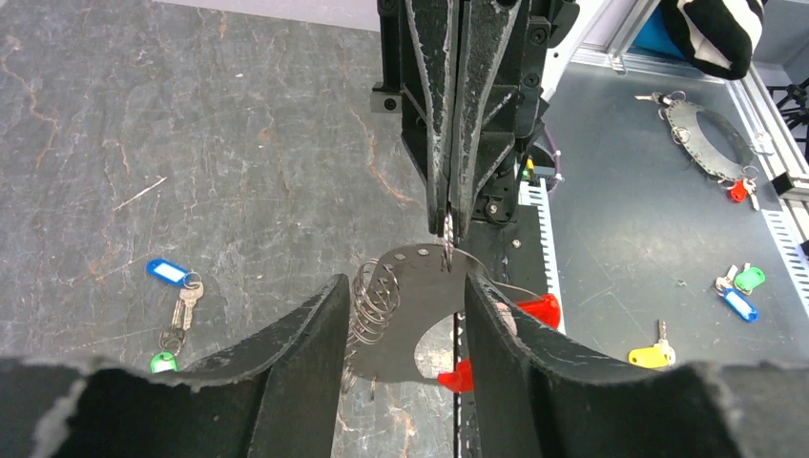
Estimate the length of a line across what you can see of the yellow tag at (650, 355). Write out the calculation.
Real span ≈ 4.2 cm
Edges: (629, 355), (665, 355)
Apparent span = 665 - 629 = 36 px
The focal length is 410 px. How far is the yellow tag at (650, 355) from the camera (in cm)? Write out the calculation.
Depth = focal length · real span / apparent span = 410 · 4.2 / 36 = 47.8 cm
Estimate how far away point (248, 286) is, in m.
0.460
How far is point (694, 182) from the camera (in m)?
0.621
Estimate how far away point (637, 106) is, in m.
0.691
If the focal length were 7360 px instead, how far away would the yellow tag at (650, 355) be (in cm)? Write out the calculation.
Depth = focal length · real span / apparent span = 7360 · 4.2 / 36 = 858.7 cm
